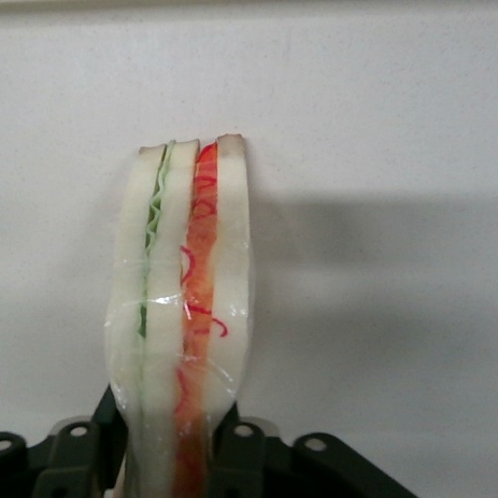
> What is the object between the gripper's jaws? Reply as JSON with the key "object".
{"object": "sandwich"}
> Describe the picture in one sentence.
A black gripper holds a plastic-wrapped sandwich with green and orange-red fillings in front of a plain whitish surface.
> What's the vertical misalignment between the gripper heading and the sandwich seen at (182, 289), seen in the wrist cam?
5 cm up
